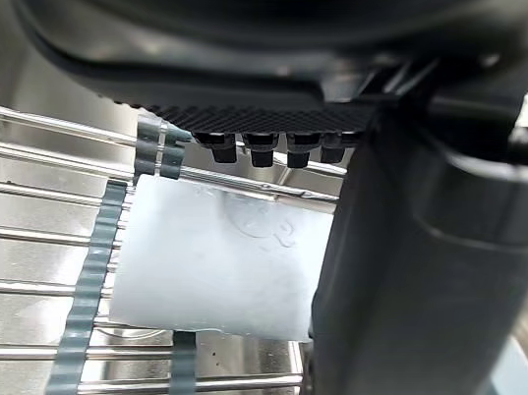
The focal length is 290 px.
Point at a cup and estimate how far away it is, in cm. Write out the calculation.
Position in the image: (216, 267)
Endpoints: (205, 330), (232, 192)
Apparent size = √((232 − 205)² + (330 − 192)²) = 141 px
True size ≈ 7.7 cm
Depth = focal length × true size ÷ apparent size = 290 × 7.7 ÷ 141 = 15.8 cm
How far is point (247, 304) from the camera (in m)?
0.157
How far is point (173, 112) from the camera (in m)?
0.067
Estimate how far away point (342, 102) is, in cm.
5.7
